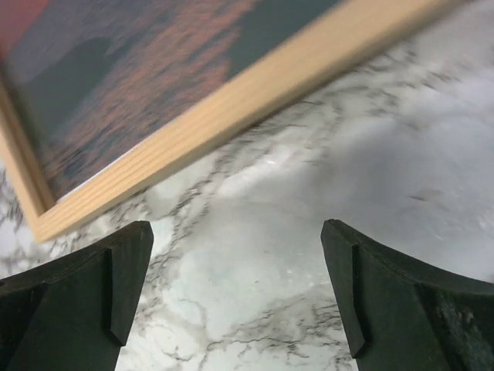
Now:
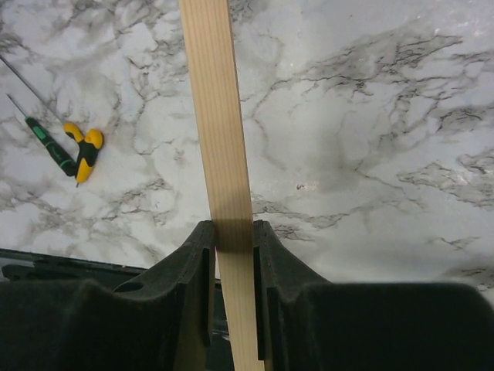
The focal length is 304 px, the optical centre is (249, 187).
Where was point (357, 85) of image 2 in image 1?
[289, 347]
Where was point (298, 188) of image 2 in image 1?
out of view
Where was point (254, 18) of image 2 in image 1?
[170, 284]
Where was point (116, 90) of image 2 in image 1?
hidden
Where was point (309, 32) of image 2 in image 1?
[224, 297]
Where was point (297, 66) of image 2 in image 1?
[224, 329]
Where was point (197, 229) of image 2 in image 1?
on the gripper
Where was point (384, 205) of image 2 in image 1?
out of view
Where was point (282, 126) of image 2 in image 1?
out of view
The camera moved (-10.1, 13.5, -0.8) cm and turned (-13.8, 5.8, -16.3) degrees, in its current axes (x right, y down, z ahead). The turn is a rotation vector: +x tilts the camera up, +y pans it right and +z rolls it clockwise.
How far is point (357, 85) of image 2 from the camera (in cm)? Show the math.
Same point in image 1: (289, 347)
Lens distortion: small
Without the rotation = (289, 347) rotated by (13.8, -5.8, 16.3) degrees = (224, 263)
Shift in y = 263 - 85 = 178 px
Pixels from centre = 263 - 187 = 76 px
Depth = (focal length × move down - pixels from centre × move ahead) / shift = (304 × 13.5 - 76 × (-0.8)) / 178 = (4104 - (-60.8)) / 178 = 4164.8 / 178 = 23.4 cm
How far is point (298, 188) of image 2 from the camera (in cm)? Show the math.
Same point in image 1: out of view, so can't triangulate
Depth ≈ 27.3 cm
